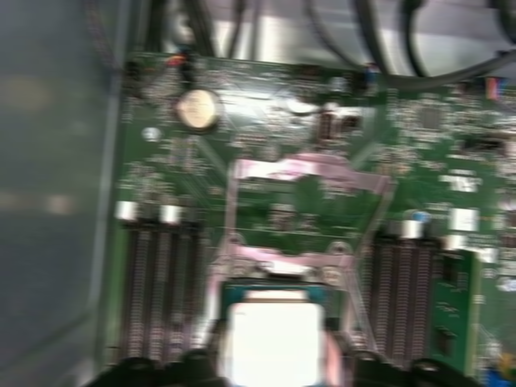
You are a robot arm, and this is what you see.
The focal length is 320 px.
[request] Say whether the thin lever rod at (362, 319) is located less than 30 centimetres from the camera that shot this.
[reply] yes
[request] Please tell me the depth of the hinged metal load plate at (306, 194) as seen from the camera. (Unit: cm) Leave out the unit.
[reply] 16.9
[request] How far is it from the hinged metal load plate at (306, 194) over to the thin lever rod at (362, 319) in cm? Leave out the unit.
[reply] 7.1
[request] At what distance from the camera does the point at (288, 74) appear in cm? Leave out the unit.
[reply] 17.0
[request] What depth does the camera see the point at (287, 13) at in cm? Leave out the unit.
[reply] 18.7
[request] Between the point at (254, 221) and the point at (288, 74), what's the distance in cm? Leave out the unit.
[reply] 8.0
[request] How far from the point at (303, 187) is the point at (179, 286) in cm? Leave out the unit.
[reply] 8.2
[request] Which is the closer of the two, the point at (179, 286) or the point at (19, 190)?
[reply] point at (19, 190)
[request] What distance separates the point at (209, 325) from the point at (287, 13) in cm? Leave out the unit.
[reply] 18.1
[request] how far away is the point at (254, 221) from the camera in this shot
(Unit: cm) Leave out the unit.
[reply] 16.8
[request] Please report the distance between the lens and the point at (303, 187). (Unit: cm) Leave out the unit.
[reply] 16.9
